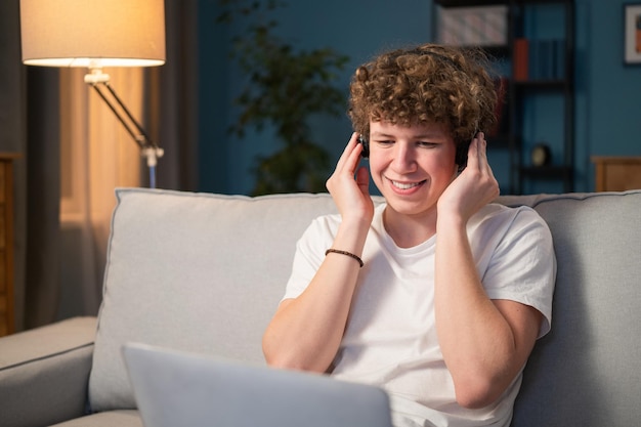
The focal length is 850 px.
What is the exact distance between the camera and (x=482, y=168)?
1.47 metres

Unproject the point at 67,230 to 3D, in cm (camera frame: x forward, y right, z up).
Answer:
(386, -115, -8)

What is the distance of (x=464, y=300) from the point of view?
1.32m

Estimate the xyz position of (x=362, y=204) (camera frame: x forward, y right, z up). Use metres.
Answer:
(1.53, 0.08, 0.02)

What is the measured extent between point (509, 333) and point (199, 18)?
430 cm

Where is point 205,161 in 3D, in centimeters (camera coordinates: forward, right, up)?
(538, -73, 33)

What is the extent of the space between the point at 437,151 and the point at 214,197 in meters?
0.64

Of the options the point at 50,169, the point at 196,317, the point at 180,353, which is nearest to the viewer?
the point at 180,353

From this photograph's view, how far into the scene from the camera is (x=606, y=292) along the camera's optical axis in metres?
1.47

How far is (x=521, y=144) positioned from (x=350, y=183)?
3.83m

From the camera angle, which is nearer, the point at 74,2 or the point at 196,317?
the point at 196,317

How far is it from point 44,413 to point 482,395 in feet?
3.13

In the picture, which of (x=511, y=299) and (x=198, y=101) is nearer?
(x=511, y=299)

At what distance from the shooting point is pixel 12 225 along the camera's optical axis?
10.2 ft

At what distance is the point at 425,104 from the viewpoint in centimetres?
142

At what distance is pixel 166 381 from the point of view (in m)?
0.83

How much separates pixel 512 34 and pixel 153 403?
4.45 m

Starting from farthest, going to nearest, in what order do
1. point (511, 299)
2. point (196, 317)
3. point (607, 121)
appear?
point (607, 121)
point (196, 317)
point (511, 299)

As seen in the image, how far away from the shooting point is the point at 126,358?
33.5 inches

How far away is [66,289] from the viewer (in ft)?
12.8

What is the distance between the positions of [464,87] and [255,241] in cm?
56

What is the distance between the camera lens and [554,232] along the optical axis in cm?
154
